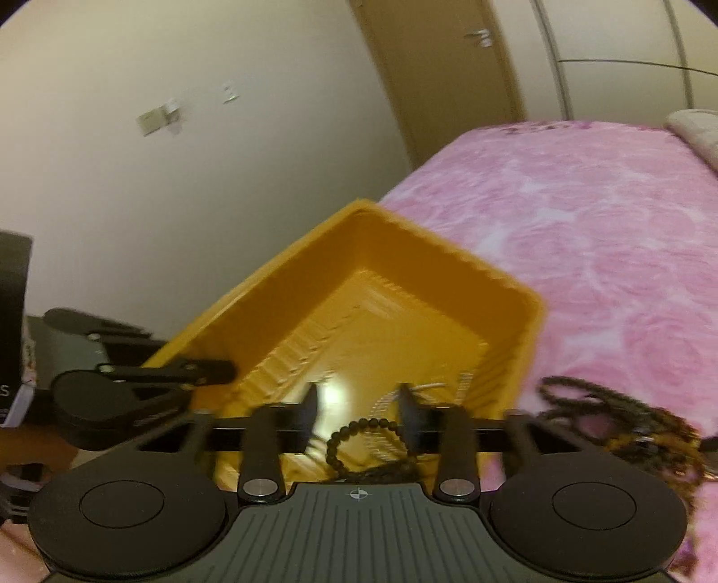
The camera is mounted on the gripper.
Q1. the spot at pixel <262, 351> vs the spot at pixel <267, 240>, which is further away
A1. spot at pixel <267, 240>

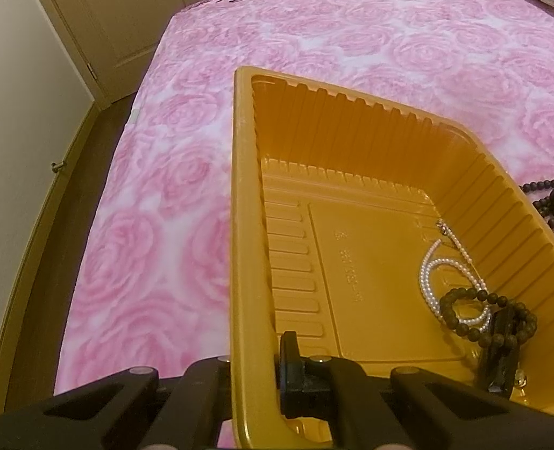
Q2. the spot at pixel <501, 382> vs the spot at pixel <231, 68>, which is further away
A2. spot at pixel <231, 68>

